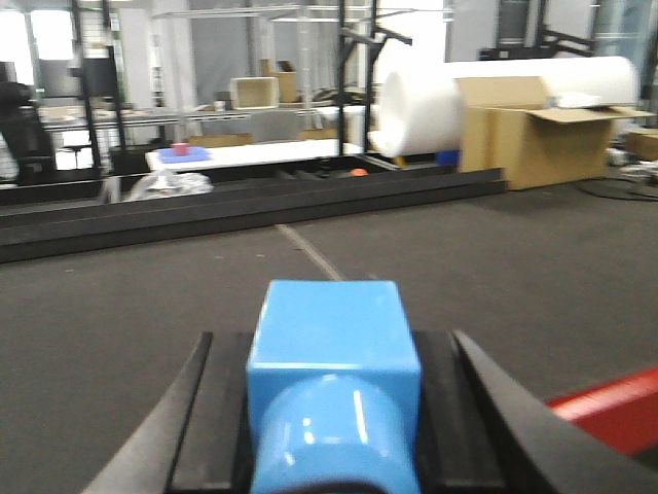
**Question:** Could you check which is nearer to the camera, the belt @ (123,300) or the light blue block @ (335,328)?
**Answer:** light blue block

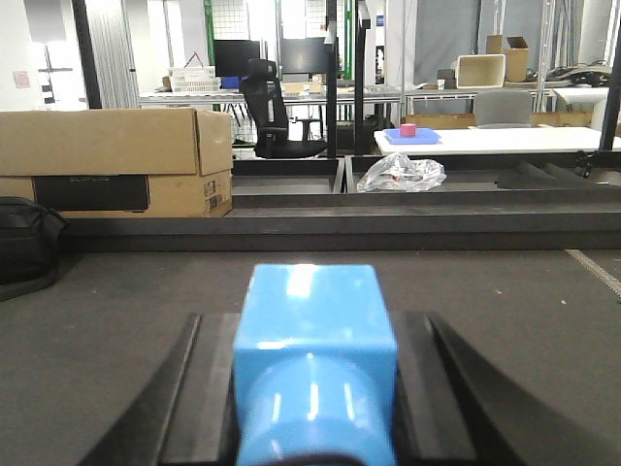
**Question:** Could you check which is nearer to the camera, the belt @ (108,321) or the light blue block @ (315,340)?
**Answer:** light blue block

